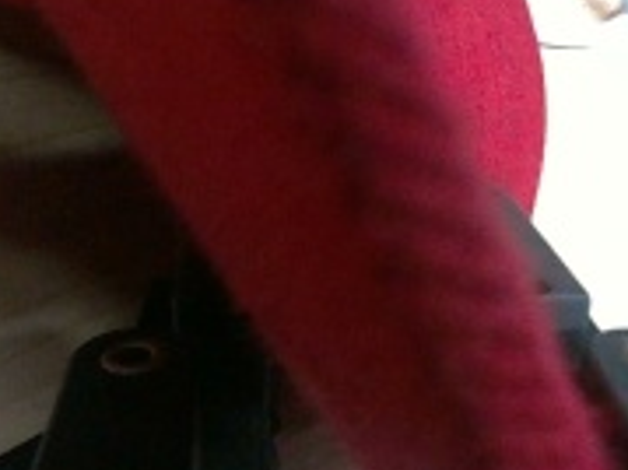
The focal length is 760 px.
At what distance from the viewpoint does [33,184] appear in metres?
0.110

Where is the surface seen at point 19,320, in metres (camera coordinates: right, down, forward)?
(-0.040, 0.012, 0.101)

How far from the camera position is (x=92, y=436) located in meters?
0.064

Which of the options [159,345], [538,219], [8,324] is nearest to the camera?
[159,345]

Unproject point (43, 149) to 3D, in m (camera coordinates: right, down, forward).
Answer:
(-0.041, -0.013, 0.113)

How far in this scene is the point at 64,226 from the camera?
11.0cm

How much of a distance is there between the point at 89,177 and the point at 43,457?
2.45 inches

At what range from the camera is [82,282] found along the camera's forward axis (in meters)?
0.108

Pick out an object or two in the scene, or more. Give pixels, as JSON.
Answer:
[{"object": "red brim", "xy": [324, 57]}]

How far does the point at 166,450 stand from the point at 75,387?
0.51 inches

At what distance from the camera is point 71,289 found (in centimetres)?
10.7

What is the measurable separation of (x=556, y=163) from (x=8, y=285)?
123mm

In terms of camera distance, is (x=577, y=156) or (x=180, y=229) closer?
(x=180, y=229)

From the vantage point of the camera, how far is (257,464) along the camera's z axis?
0.264 ft

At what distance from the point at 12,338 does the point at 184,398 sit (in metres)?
0.041

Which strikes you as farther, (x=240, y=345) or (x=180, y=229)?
(x=180, y=229)

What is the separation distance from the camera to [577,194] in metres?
0.174

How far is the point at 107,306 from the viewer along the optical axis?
4.26 inches
